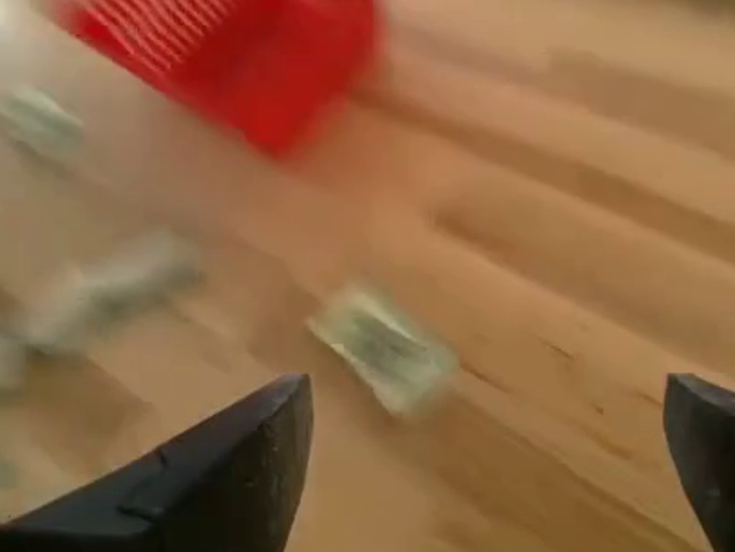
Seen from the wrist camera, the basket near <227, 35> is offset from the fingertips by 13.3cm left.
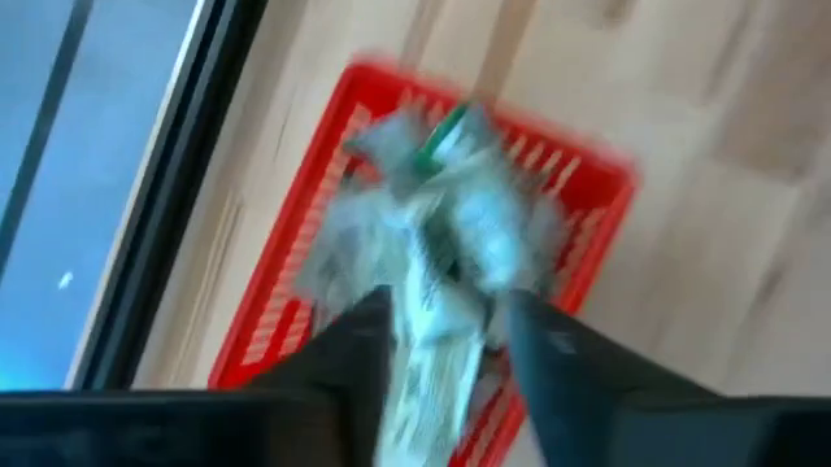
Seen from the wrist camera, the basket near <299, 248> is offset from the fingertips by 6.0cm left.
